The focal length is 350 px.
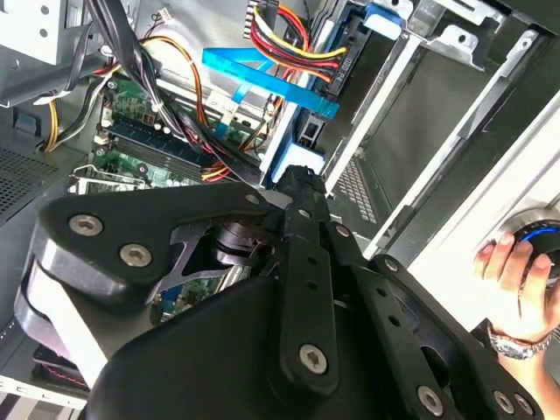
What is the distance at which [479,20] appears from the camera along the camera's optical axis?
5.64 inches

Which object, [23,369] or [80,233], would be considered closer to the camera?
[80,233]

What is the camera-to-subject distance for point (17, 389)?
30.3cm

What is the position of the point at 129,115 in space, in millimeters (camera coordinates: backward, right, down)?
(-326, -140, -87)

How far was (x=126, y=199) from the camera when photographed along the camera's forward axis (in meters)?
0.083

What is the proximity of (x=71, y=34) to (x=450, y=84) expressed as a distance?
0.255 m

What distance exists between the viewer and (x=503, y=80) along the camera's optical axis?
0.515 feet

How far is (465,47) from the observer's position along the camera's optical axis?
159mm

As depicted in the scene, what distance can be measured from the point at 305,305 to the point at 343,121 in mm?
133

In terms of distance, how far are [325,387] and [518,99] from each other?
0.160m

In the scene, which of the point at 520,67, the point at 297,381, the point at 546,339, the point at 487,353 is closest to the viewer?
the point at 297,381

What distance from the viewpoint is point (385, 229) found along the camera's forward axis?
0.664ft

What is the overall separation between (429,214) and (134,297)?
0.166 meters

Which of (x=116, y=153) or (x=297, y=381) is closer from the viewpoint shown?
(x=297, y=381)

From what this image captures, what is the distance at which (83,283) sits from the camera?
0.064 m

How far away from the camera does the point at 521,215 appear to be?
0.386 m

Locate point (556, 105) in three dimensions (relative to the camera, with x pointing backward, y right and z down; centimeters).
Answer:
(-32.5, 26.4, -9.8)

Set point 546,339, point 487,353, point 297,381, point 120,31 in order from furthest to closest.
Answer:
1. point 546,339
2. point 120,31
3. point 487,353
4. point 297,381

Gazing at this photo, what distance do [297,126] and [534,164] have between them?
304 millimetres

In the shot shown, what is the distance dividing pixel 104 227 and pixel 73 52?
229mm

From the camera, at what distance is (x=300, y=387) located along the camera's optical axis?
5.7 cm

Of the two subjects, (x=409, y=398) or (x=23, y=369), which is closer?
(x=409, y=398)

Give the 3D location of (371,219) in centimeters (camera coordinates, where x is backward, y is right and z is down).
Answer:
(-24.3, 6.5, 0.7)
